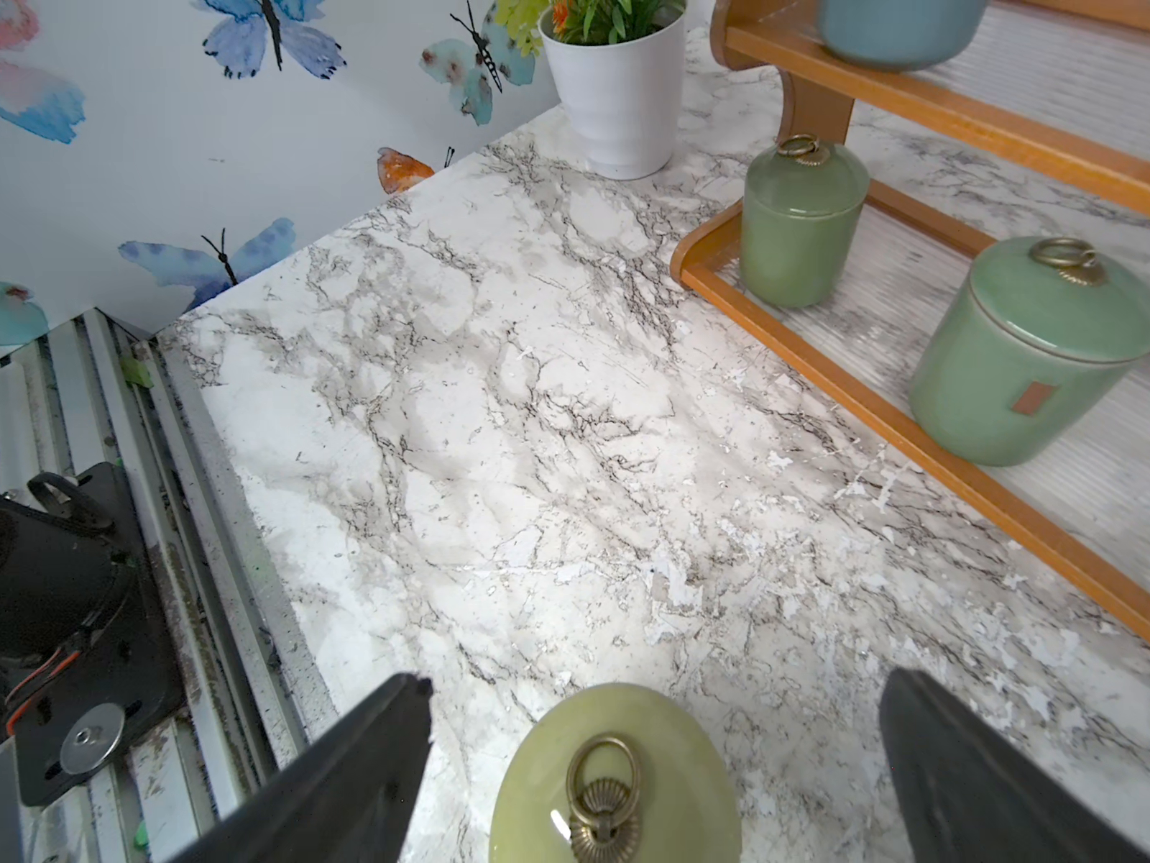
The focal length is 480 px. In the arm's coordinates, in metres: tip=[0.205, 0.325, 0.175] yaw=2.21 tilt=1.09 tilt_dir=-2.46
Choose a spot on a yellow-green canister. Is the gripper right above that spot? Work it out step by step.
Yellow-green canister: pixel (617, 778)
Going straight down, the gripper lands at: (665, 740)
Error right in the image ≈ -0.014 m
Error up in the image ≈ -0.009 m
Image right, in the arm's axes = (cos(yaw), sin(yaw)) = (cos(2.21), sin(2.21)) = (-0.597, 0.803)
Image up, in the arm's axes = (-sin(yaw), cos(yaw)) = (-0.803, -0.597)
Move = error right · image right + error up · image up = -0.014 · (-0.597, 0.803) + (-0.009) · (-0.803, -0.597) = (0.016, -0.006) m
New position = tip + move = (0.205, 0.325) + (0.016, -0.006) = (0.221, 0.319) m
Distance to move = √(0.016² + (-0.006)²) = 0.017 m
Lined up (within 0.02 m)? 0.017 < 0.02, so yes
